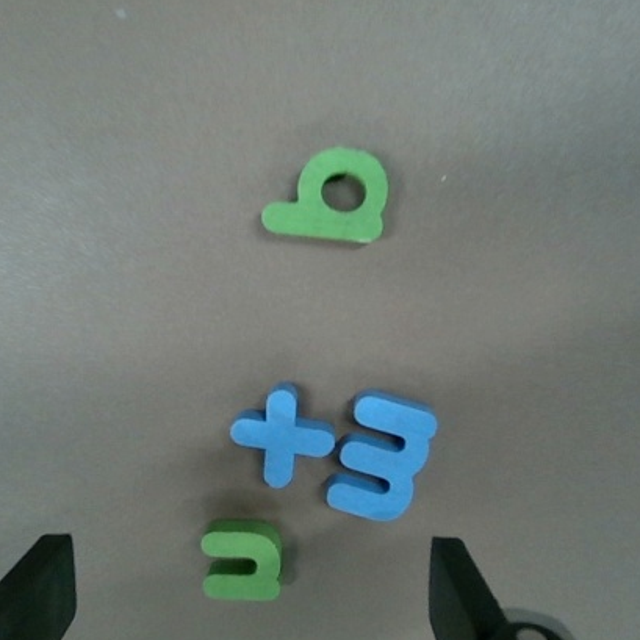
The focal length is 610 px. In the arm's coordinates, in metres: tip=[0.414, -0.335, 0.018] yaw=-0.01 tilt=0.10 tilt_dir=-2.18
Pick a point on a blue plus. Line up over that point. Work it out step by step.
Blue plus: pixel (282, 435)
Going straight down, the gripper lands at: (258, 540)
Gap right in the image: about 0.008 m
Gap up in the image: about 0.033 m
Image right, in the arm's axes = (cos(yaw), sin(yaw)) = (cos(-0.01), sin(-0.01)) = (1.000, -0.010)
Image up, in the arm's axes = (-sin(yaw), cos(yaw)) = (0.010, 1.000)
Move = gap right * image right + gap up * image up = 0.008 * (1.000, -0.010) + 0.033 * (0.010, 1.000) = (0.008, 0.033) m
New position = tip + move = (0.414, -0.335) + (0.008, 0.033) = (0.422, -0.302) m
Distance to move = sqrt(0.008^2 + 0.033^2) = 0.034 m
Lined up before the move (within 0.02 m)? 0.034 >= 0.02, so no
